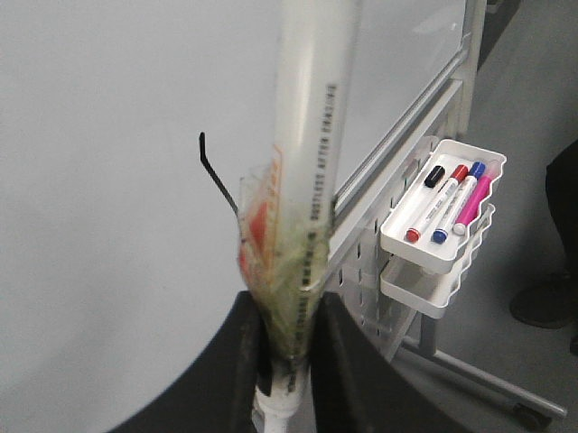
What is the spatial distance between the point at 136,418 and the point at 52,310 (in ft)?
0.423

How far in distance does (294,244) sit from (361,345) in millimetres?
26

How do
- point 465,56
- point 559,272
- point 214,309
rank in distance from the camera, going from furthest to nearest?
1. point 559,272
2. point 465,56
3. point 214,309

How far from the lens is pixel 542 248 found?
1.331 metres

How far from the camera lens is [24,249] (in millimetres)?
155

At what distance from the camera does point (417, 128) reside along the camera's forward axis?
0.519 metres

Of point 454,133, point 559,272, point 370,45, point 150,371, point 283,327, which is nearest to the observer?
point 283,327

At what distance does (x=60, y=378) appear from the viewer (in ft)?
0.601

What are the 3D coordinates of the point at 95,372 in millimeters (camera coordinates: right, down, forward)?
(-86, 77, 198)

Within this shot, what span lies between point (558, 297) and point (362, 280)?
87.4cm

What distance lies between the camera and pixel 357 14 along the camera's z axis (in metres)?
0.067

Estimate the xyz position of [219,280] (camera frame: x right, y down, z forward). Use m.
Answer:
(-0.041, 0.049, 0.262)

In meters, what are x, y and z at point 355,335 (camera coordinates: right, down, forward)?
(0.013, 0.028, 0.091)

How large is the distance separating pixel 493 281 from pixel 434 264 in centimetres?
88.8

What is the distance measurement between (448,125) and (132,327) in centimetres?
52.9

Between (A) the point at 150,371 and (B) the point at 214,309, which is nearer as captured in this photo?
(A) the point at 150,371

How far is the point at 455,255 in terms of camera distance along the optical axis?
0.488m

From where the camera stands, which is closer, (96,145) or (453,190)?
(96,145)

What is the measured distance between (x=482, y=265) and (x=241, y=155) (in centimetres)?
123.1

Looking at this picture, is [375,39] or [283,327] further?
[375,39]

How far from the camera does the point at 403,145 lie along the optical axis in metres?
0.496

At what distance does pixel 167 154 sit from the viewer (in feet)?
0.660

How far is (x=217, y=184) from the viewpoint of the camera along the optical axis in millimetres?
237
